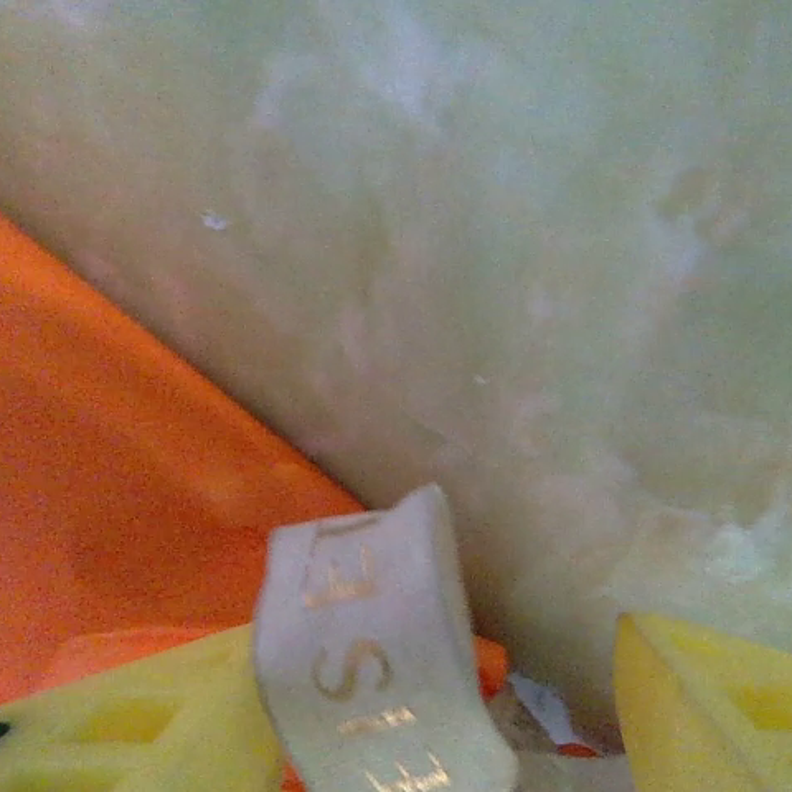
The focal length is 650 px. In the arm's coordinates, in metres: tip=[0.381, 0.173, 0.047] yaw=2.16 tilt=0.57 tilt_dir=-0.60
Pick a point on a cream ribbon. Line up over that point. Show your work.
Cream ribbon: pixel (380, 660)
Going straight down, the gripper lands at: (543, 506)
Offset right in the picture ≈ -0.001 m
Offset up in the picture ≈ 0.016 m (as if seen from straight overhead; perspective puts the point's pixel below the landing spot)
Picture right, in the arm's axes = (cos(yaw), sin(yaw)) = (cos(2.16), sin(2.16)) = (-0.556, 0.831)
Picture up, in the arm's axes = (-sin(yaw), cos(yaw)) = (-0.831, -0.556)
Move = offset right × picture right + offset up × picture up = -0.001 × (-0.556, 0.831) + 0.016 × (-0.831, -0.556) = (-0.013, -0.010) m
New position = tip + move = (0.381, 0.173) + (-0.013, -0.010) = (0.368, 0.163) m
Length of the move = √((-0.013)² + (-0.010)²) = 0.016 m
Lined up to begin with (within 0.02 m)? 0.016 < 0.02, so yes
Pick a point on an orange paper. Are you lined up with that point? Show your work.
Orange paper: pixel (75, 479)
Going straight down, the gripper lands at: (543, 506)
Offset right in the picture ≈ -0.065 m
Offset up in the picture ≈ 0.013 m
Picture right, in the arm's axes = (cos(yaw), sin(yaw)) = (cos(2.16), sin(2.16)) = (-0.556, 0.831)
Picture up, in the arm's axes = (-sin(yaw), cos(yaw)) = (-0.831, -0.556)
Move = offset right × picture right + offset up × picture up = -0.065 × (-0.556, 0.831) + 0.013 × (-0.831, -0.556) = (0.025, -0.061) m
New position = tip + move = (0.381, 0.173) + (0.025, -0.061) = (0.406, 0.112) m
Length of the move = √(0.025² + (-0.061)²) = 0.066 m
Lined up (within 0.02 m)? 0.066 ≥ 0.02, so no
